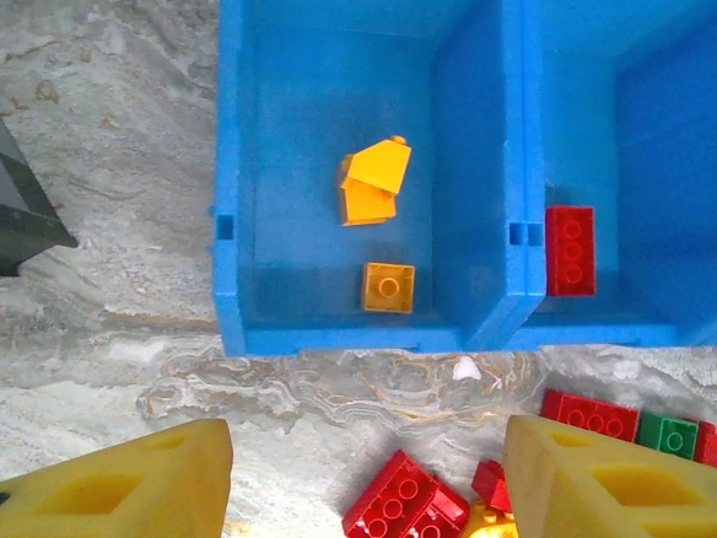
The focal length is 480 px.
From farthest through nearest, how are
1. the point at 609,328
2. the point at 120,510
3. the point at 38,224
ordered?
the point at 609,328
the point at 38,224
the point at 120,510

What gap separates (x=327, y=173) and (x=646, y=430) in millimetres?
307

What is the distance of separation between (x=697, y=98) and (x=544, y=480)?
0.333 m

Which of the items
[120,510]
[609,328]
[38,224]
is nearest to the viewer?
[120,510]

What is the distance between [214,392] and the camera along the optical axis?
32.2 centimetres

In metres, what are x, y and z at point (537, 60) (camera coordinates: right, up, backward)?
(0.093, 0.108, -0.247)

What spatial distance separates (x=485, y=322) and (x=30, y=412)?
0.940 feet

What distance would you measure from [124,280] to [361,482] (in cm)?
21.1

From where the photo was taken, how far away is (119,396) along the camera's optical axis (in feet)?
1.023

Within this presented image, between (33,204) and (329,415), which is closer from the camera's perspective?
(33,204)

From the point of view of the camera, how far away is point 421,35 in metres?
0.346

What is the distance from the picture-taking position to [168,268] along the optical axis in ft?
1.050

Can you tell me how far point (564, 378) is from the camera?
365mm

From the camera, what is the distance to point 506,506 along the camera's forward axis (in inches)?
12.69

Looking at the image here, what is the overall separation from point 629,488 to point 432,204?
29.1cm

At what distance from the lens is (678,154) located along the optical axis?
1.054 ft

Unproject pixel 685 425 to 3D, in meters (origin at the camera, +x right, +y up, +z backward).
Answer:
(0.246, -0.118, -0.359)

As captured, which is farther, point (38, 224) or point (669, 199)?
point (669, 199)

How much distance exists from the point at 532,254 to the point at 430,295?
11.4 cm

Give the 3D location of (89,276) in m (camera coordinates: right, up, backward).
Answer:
(-0.175, -0.005, -0.311)

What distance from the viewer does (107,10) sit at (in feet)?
1.048

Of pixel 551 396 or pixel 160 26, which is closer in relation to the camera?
pixel 160 26

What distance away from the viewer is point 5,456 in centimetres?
29.9
